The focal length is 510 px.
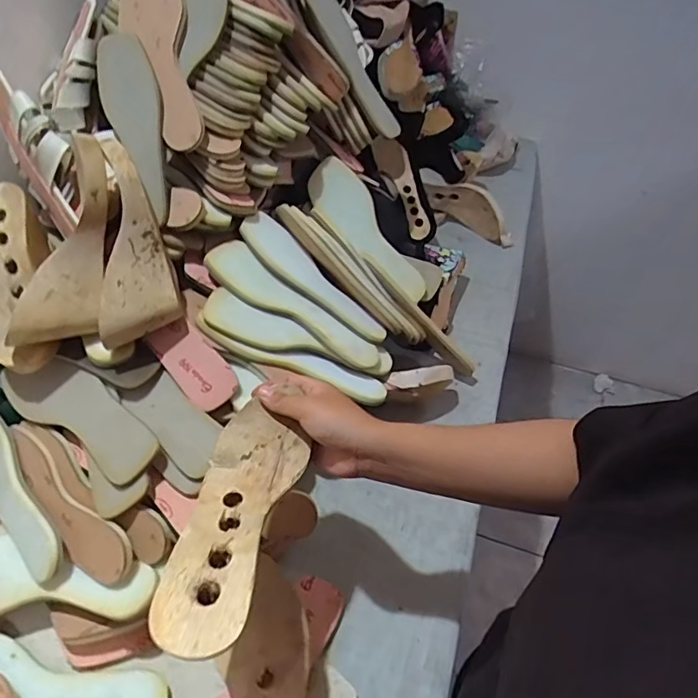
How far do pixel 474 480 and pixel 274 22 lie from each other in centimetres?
55.2

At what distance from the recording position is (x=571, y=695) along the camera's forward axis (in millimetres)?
229

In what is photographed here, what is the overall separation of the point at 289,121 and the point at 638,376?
4.933 feet

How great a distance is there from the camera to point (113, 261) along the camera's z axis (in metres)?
0.527

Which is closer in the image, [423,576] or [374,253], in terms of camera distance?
[423,576]

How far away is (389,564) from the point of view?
0.587 m

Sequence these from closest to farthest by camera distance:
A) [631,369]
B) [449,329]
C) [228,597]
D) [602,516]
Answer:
[602,516]
[228,597]
[449,329]
[631,369]

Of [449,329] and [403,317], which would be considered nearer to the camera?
[403,317]

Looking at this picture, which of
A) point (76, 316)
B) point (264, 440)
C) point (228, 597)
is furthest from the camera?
point (76, 316)

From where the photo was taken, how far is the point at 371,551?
59.6 centimetres

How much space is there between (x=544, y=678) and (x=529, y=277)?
1456mm

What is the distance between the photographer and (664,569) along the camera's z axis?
234 millimetres

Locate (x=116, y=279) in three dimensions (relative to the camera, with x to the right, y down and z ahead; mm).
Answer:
(-239, -71, 529)

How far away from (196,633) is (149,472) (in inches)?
9.98

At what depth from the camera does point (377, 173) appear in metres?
0.875

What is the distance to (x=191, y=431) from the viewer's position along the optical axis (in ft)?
1.807

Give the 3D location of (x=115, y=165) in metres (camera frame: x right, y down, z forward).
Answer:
(-0.241, -0.190, 0.530)

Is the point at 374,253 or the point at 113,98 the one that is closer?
the point at 113,98

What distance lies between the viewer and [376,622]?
537mm

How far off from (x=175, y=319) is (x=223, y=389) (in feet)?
0.316

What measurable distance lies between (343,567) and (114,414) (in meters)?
0.306

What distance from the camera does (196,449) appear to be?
53.8cm

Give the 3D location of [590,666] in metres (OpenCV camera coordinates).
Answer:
(0.108, 0.142, 0.230)
